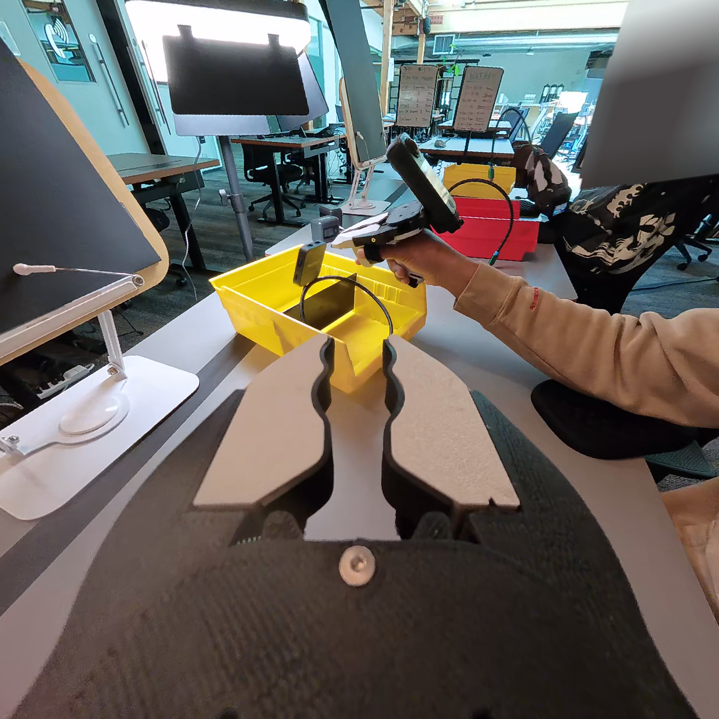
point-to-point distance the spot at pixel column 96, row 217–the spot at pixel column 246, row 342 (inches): 10
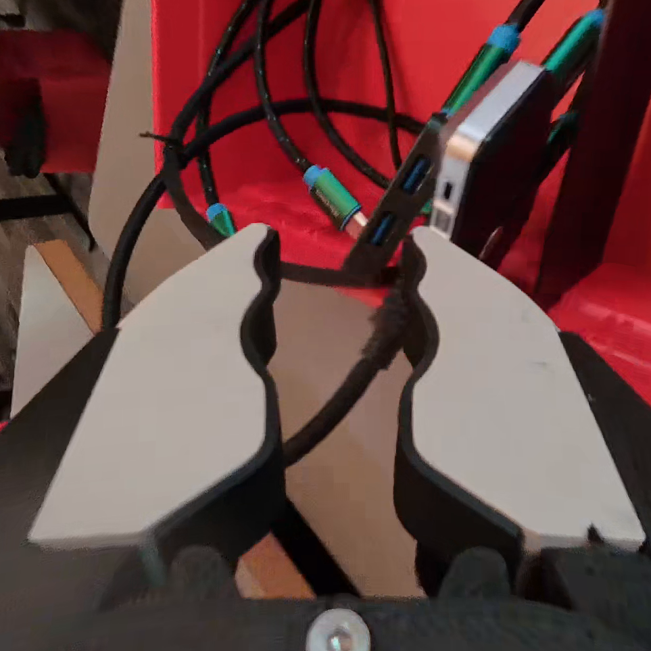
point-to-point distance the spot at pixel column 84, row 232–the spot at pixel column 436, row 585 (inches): 87
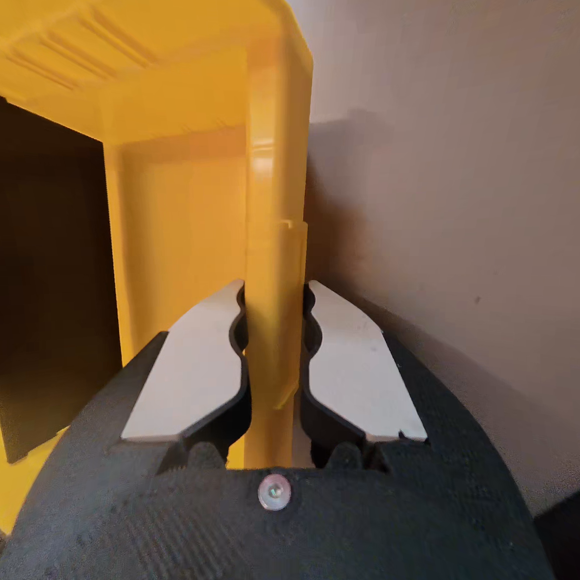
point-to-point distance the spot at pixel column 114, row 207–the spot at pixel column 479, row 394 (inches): 9
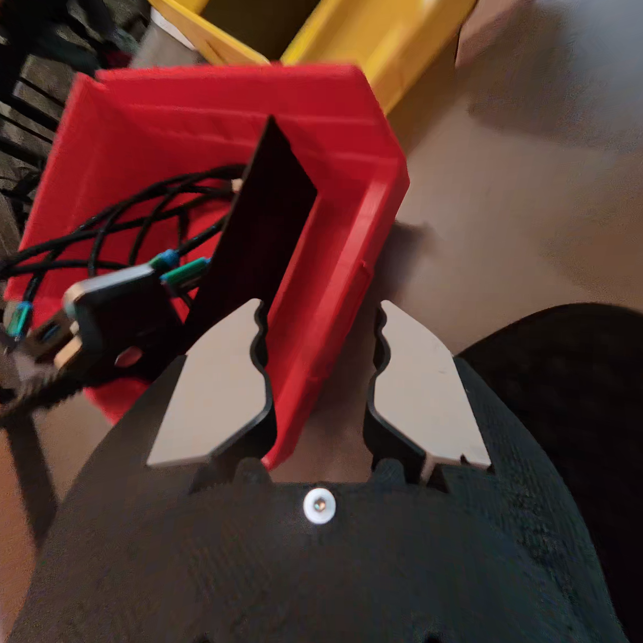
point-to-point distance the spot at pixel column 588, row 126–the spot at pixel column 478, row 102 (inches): 3
